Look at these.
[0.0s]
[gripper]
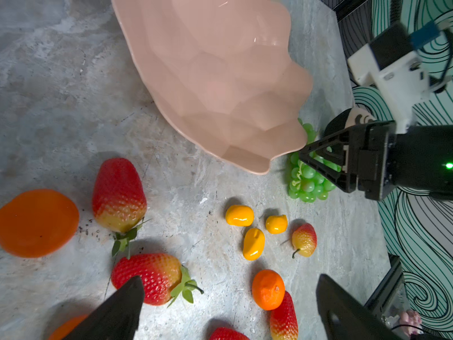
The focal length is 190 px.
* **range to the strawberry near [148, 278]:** 157 mm
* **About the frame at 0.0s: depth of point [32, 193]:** 132 mm
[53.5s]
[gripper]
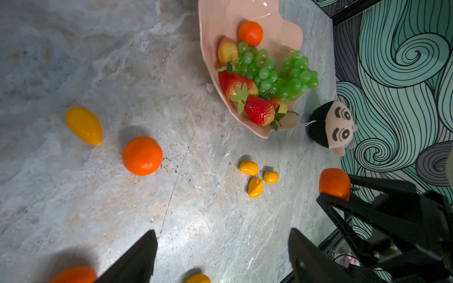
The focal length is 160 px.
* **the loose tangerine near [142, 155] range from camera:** 177 mm
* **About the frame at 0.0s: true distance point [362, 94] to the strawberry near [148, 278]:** 692 mm
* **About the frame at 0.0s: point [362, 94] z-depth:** 567 mm
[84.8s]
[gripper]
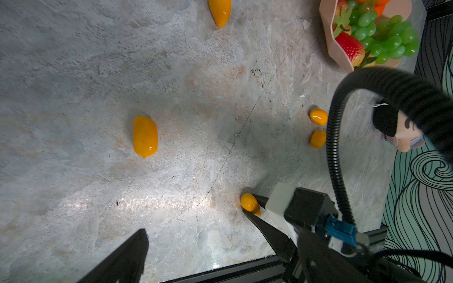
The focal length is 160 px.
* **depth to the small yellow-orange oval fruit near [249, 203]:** 234 mm
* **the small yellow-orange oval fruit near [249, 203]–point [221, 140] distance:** 96 mm
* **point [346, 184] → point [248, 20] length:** 422 mm
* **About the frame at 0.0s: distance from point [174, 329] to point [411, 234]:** 658 mm
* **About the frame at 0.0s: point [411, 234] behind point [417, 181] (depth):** 347 mm
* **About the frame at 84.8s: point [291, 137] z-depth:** 288 mm
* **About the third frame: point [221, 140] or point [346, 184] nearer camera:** point [221, 140]
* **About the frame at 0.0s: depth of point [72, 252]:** 155 mm
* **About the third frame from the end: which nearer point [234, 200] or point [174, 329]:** point [174, 329]
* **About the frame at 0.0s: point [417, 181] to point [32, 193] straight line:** 309 mm
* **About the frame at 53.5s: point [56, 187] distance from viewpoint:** 158 mm
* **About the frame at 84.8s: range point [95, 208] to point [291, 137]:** 293 mm
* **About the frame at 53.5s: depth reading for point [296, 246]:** 85 mm
